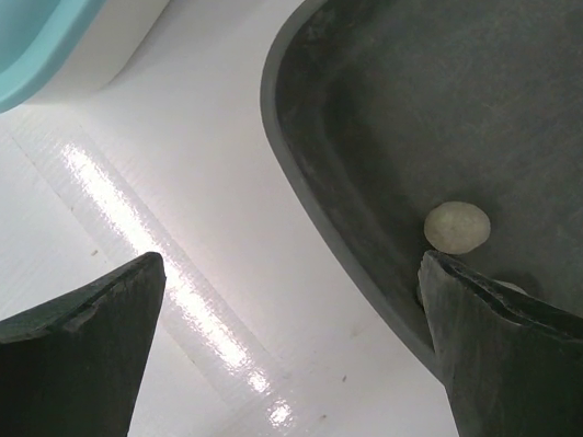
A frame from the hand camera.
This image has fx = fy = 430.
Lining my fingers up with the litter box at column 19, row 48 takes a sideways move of 135mm to the left.
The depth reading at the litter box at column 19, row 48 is 210mm.
